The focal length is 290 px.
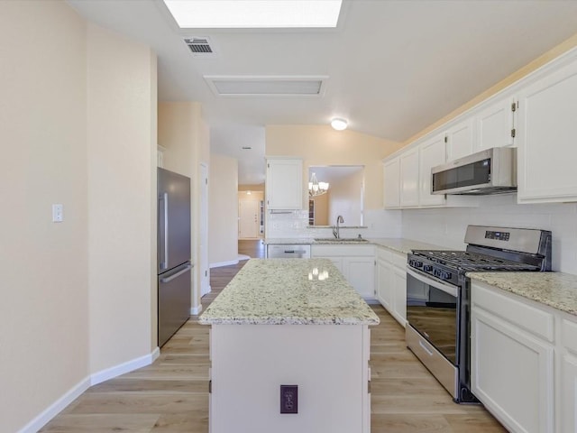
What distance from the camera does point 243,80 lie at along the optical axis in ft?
9.37

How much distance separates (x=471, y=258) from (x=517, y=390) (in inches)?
39.8

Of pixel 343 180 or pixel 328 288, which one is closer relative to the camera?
pixel 328 288

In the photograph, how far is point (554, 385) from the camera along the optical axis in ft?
4.31

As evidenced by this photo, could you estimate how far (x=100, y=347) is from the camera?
2.18 metres

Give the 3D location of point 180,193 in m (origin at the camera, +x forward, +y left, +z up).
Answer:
(3.03, 1.15, 0.24)

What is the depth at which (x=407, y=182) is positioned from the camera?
138 inches

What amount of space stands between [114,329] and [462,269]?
2.60m

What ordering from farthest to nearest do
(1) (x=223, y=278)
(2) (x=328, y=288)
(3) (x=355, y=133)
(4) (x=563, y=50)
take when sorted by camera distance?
(1) (x=223, y=278) > (3) (x=355, y=133) > (4) (x=563, y=50) > (2) (x=328, y=288)

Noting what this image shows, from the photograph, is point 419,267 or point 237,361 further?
point 419,267

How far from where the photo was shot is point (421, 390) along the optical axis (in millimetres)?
2061

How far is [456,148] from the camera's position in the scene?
2.53 meters

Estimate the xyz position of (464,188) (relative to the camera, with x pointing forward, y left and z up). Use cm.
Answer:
(223, -138, 22)

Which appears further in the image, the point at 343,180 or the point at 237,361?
the point at 343,180

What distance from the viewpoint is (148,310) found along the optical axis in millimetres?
2354

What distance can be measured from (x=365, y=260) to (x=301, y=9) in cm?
287

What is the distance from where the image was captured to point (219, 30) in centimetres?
210

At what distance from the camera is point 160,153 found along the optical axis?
343 centimetres

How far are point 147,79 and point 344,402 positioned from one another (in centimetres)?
259

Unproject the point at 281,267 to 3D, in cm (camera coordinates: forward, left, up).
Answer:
(210, 5, -38)

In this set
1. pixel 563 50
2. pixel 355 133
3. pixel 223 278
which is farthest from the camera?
pixel 223 278

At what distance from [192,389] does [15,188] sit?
1.70 meters

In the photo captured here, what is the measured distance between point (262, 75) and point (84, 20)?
55.4 inches
